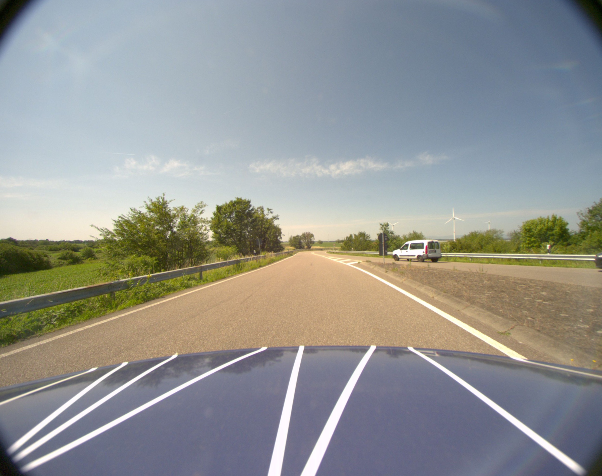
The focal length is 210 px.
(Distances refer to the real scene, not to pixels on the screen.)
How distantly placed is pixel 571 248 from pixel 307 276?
130 feet

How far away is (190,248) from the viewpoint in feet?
51.3

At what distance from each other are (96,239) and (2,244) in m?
59.5

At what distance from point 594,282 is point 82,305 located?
49.2 feet

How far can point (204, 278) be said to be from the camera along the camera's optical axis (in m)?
10.7

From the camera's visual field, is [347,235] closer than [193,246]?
No

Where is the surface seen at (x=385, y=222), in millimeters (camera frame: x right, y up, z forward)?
(13547, 2862, 34263)

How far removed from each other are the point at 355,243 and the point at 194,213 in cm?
3494

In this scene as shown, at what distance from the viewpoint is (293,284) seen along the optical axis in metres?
8.33

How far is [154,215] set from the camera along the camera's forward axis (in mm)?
13720

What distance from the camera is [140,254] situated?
1301 cm

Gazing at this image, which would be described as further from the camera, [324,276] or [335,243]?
[335,243]

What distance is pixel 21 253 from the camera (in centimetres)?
4601

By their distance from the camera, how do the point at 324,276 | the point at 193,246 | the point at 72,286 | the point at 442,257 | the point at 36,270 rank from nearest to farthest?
the point at 324,276, the point at 442,257, the point at 193,246, the point at 72,286, the point at 36,270

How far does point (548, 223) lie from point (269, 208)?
6812cm

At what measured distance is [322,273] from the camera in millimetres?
11180

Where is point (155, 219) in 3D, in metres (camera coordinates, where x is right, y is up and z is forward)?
(-10.11, 1.39, 14.55)

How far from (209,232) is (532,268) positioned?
22.3 metres

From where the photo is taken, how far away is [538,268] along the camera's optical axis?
12.0 meters

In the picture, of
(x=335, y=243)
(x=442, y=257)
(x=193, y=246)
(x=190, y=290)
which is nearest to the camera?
(x=190, y=290)

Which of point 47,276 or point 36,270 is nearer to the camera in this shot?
point 47,276

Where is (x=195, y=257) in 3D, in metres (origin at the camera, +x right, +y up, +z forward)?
(-7.85, -1.27, 15.56)

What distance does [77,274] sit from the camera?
41963 mm
